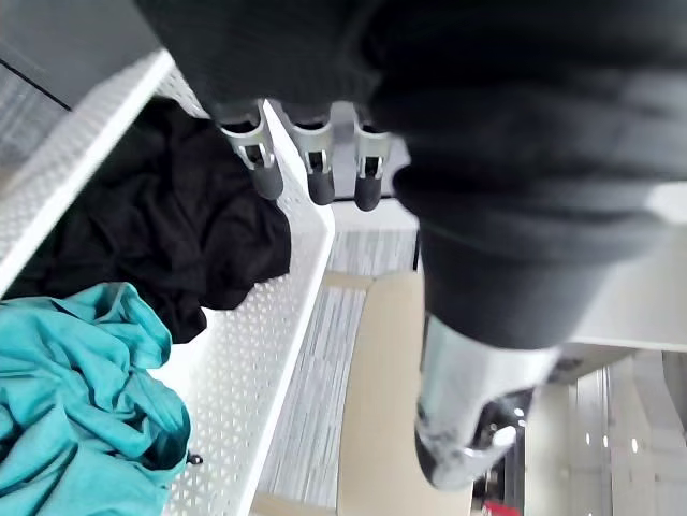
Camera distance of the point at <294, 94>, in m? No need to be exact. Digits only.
0.06
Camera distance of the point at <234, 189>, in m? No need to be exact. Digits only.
0.35
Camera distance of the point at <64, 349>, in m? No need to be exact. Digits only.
0.23
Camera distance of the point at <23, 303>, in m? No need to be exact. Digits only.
0.22
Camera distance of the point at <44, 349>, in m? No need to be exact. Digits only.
0.22
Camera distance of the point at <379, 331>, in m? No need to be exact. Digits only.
0.50
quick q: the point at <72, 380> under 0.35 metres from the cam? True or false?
True
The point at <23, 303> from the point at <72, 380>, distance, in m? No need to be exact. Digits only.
0.06
